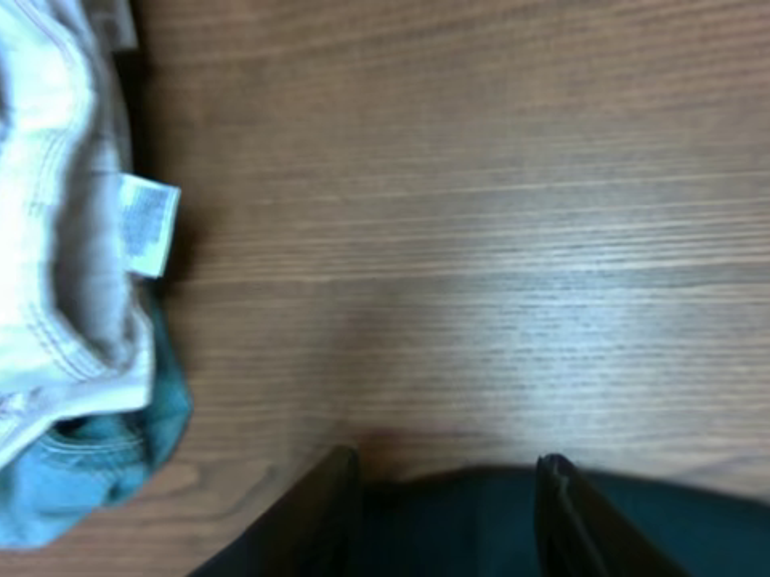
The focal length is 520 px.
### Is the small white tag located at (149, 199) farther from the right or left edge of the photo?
Right.

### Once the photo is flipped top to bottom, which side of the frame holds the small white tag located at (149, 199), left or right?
Left.

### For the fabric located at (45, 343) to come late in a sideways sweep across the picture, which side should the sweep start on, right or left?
Right.

